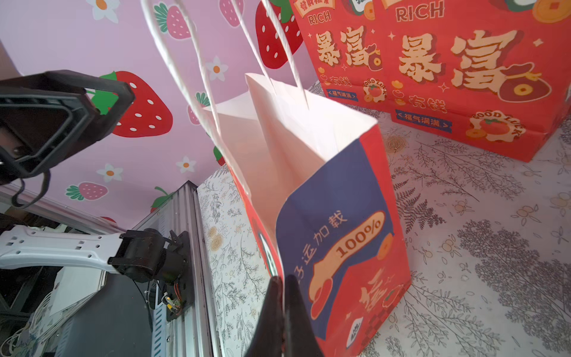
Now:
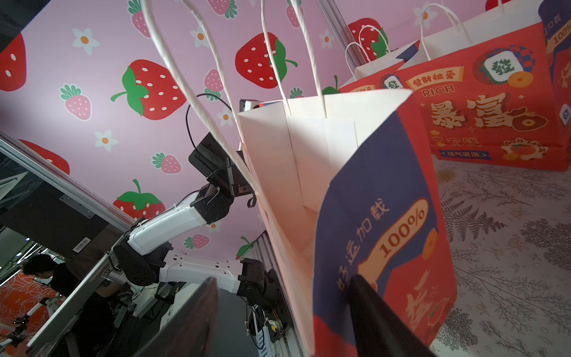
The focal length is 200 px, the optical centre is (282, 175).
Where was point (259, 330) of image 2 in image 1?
[158, 304]
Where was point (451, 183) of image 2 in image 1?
[399, 156]
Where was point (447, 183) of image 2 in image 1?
[394, 155]
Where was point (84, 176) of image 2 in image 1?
out of view
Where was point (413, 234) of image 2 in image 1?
moved
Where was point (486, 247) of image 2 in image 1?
[417, 245]
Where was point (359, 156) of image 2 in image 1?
moved
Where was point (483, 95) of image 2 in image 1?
[482, 31]
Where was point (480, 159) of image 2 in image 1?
[439, 130]
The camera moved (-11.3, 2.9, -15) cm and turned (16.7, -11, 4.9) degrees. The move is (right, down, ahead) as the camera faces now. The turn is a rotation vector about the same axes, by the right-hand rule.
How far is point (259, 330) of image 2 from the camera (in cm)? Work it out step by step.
Match in image 1: (158, 304)
Lens distortion: small, but non-square pixels can throw off triangulation
Estimated depth: about 56.4 cm
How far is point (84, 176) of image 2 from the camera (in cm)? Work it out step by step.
Match in image 1: out of view, so can't triangulate
Estimated depth: about 65.6 cm
